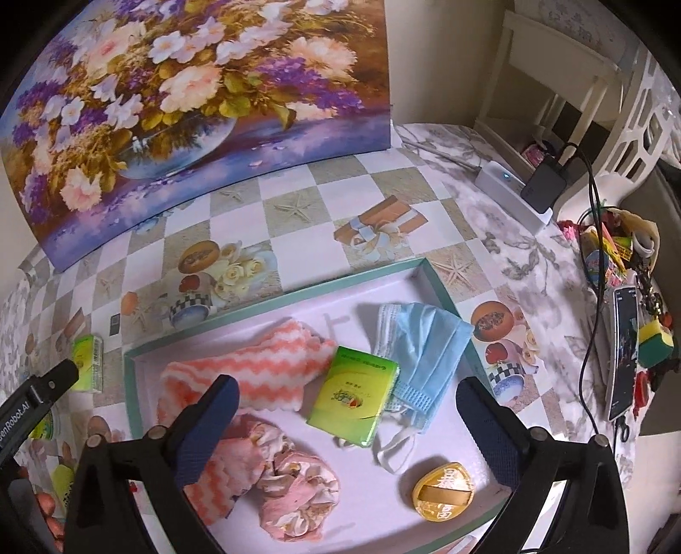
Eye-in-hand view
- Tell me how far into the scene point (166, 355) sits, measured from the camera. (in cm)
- 20.3 cm
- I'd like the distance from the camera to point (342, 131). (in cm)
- 29.4 cm
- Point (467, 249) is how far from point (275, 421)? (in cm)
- 25.7 cm
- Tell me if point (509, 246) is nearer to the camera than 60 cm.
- Yes
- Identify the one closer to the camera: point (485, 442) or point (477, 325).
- Point (485, 442)
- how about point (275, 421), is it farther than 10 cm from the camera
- Yes
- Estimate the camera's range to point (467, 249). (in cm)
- 26.4 cm
